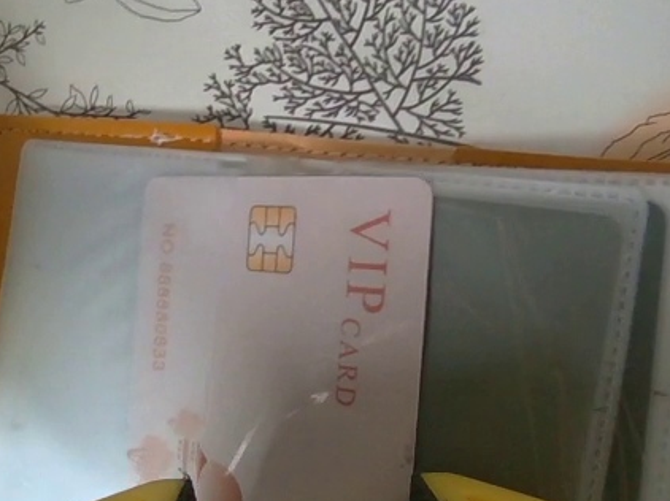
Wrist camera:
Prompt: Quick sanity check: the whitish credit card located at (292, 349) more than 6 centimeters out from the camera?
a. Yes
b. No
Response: a

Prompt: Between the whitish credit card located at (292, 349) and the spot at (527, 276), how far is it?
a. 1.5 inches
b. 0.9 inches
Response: a

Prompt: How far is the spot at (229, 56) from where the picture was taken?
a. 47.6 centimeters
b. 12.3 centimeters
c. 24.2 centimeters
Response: b

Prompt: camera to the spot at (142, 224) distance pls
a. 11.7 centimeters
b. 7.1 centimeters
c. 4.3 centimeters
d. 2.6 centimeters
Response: a

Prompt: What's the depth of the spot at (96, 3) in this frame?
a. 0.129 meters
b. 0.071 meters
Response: a

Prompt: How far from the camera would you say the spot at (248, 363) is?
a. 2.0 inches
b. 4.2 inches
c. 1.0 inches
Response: b

